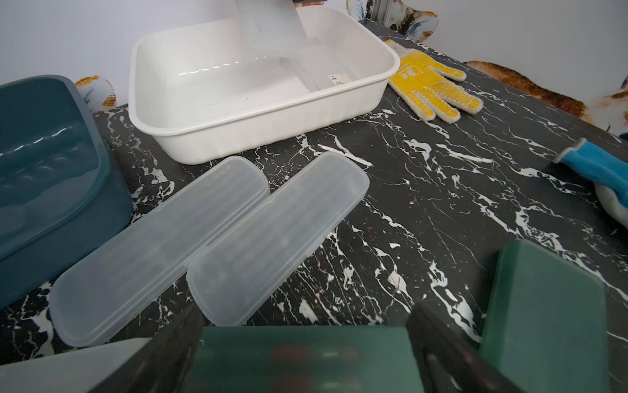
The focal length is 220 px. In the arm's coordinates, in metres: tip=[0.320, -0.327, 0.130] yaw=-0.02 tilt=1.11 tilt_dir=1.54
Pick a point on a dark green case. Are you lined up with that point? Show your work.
Dark green case: pixel (305, 361)
Where the gripper would land if lowered straight down: (304, 339)
Error right in the picture ≈ 0.001 m
Error up in the picture ≈ -0.013 m
Picture right, in the arm's axes = (cos(yaw), sin(yaw)) = (cos(-0.02), sin(-0.02)) = (1.000, -0.020)
Picture up, in the arm's axes = (-sin(yaw), cos(yaw)) = (0.020, 1.000)
Move = error right × picture right + error up × picture up = 0.001 × (1.000, -0.020) + (-0.013) × (0.020, 1.000) = (0.001, -0.013) m
New position = tip + move = (0.320, -0.327) + (0.001, -0.013) = (0.321, -0.340) m
Length of the move = √(0.001² + (-0.013)²) = 0.013 m
Lined up (within 0.02 m)? 0.013 < 0.02, so yes
